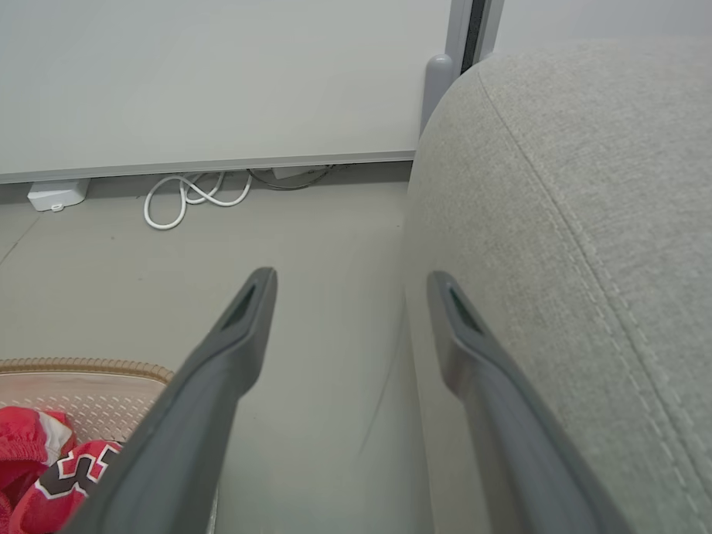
Which one is more in the foreground, the spot at pixel (555, 249) or the spot at pixel (625, 411)?
spot at pixel (625, 411)

How far from the spot at pixel (194, 483) is the spot at pixel (672, 316)? In centimetres, please. Leave out the unit.
14.2

How far away does the spot at pixel (374, 39) sit from the point where this was shot? In centimetres, please. Leave out the unit.
53.1

Quick one: the spot at pixel (178, 122) or the spot at pixel (194, 483), which is farther out from the camera?
spot at pixel (178, 122)

